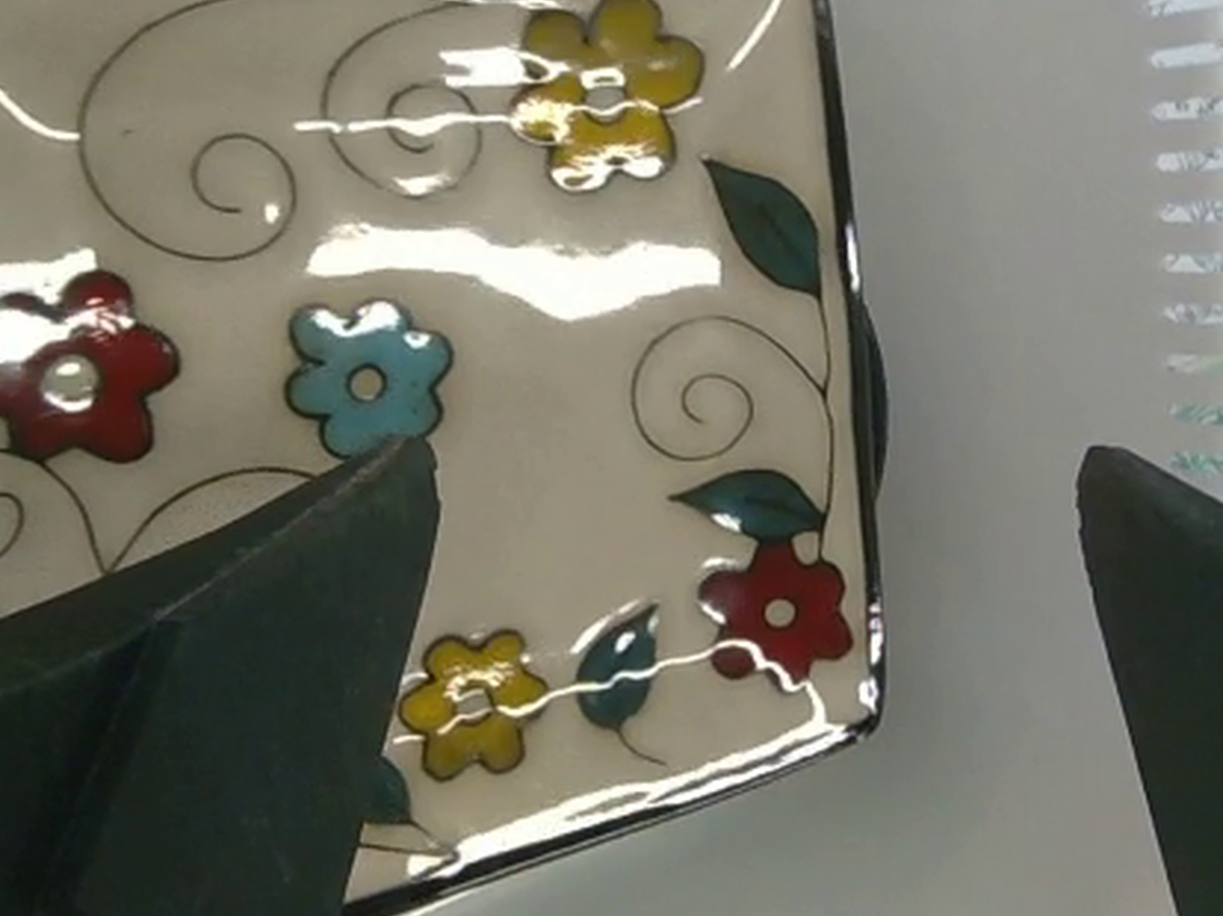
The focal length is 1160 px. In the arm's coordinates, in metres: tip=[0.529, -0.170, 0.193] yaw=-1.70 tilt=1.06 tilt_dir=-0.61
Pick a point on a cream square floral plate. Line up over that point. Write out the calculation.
Cream square floral plate: pixel (228, 208)
Where the gripper would land: (368, 411)
Gap right in the picture ≈ -0.029 m
Gap up in the picture ≈ 0.044 m
Picture right, in the arm's axes = (cos(yaw), sin(yaw)) = (cos(-1.70), sin(-1.70)) = (-0.129, -0.992)
Picture up, in the arm's axes = (-sin(yaw), cos(yaw)) = (0.992, -0.129)
Move = gap right × picture right + gap up × picture up = -0.029 × (-0.129, -0.992) + 0.044 × (0.992, -0.129) = (0.047, 0.023) m
Goal = tip + move = (0.529, -0.170) + (0.047, 0.023) = (0.576, -0.147) m
Length of the move = √(0.047² + 0.023²) = 0.052 m
Lined up before moving (within 0.02 m)? 0.052 ≥ 0.02, so no
